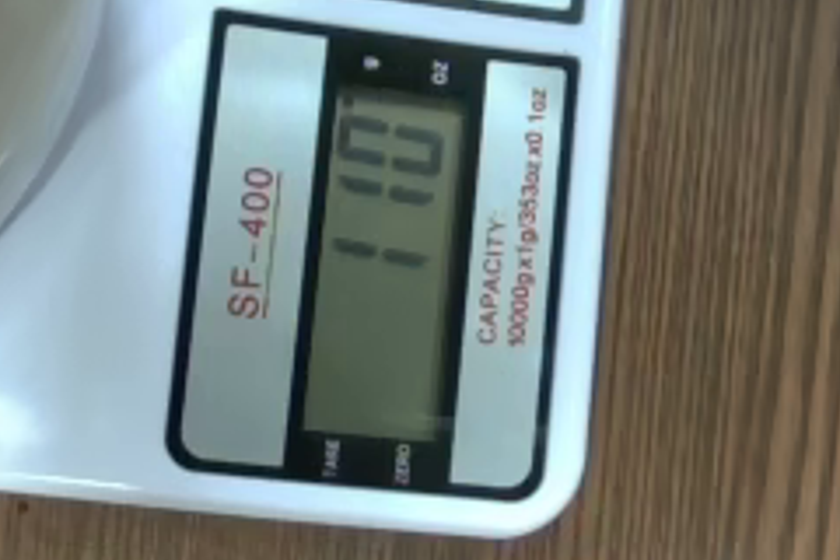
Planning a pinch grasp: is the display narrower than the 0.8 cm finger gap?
No.
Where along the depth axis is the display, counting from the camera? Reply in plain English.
Close to 16.8 cm.
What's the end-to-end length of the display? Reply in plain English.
Around 5.0 cm long.
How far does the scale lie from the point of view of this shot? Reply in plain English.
Maybe 16.5 cm.
